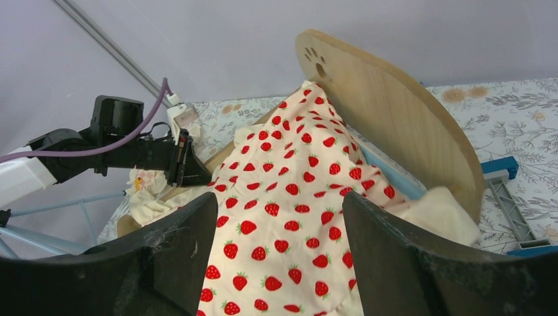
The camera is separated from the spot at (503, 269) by 43 millimetres.
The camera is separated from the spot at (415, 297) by 69 millimetres.
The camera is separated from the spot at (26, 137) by 716 millimetres.
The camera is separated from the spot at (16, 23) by 688 millimetres.
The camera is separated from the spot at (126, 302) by 63 millimetres.
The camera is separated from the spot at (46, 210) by 730 millimetres.
